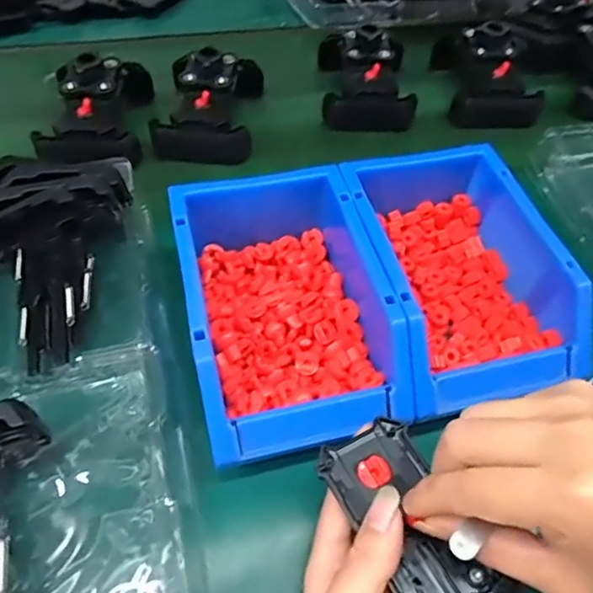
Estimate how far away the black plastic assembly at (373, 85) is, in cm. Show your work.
Edge pixels: (367, 26), (367, 131)
Physical span ≈ 10.9 cm
Apparent span = 131 − 26 = 105 px
Focal length ≈ 550 px
Depth = focal length × physical span / apparent span = 550 × 10.9 / 105 = 57.1 cm
